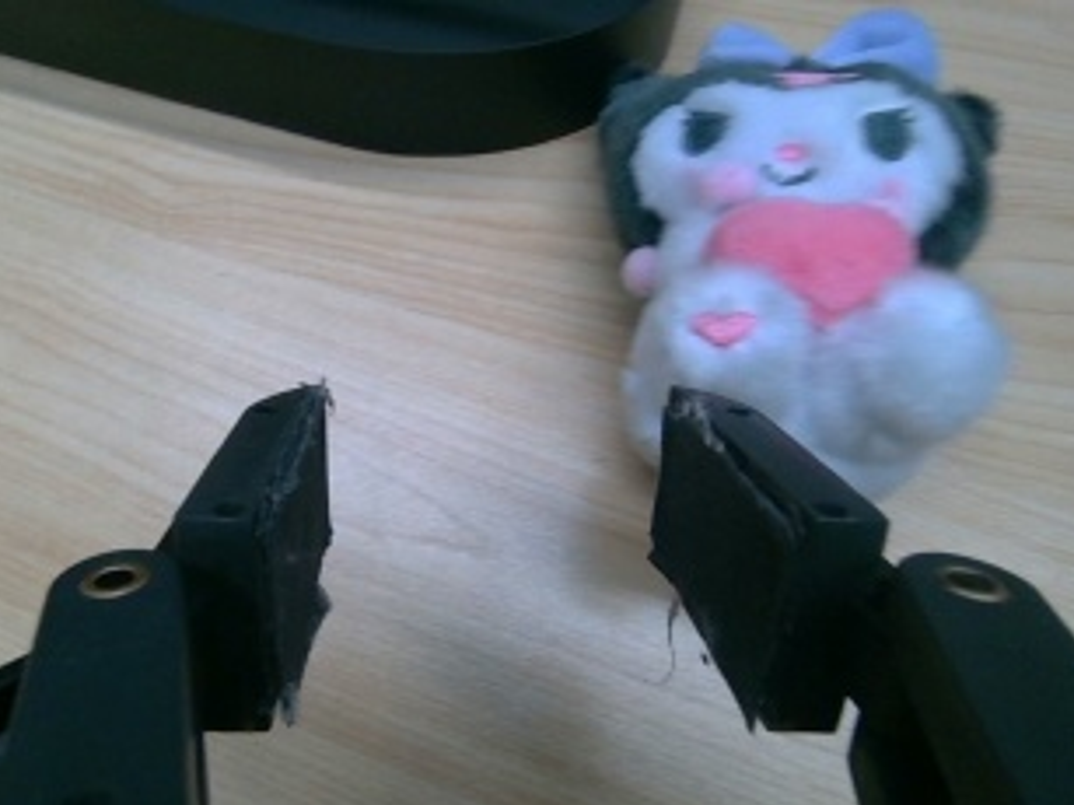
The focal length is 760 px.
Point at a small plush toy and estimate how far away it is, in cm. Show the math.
Position in the image: (795, 173)
Edges: (623, 277), (975, 244)
Size in the image = sqrt((975 - 623)**2 + (277 - 244)**2) = 354 px
True size ~ 6.2 cm
Depth = focal length * true size / size in the image = 760 * 6.2 / 354 = 13.3 cm
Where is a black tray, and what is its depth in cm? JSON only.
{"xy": [404, 78], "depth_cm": 18.4}
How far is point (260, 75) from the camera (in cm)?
19.7
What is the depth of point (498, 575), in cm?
13.9
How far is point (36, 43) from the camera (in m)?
0.218
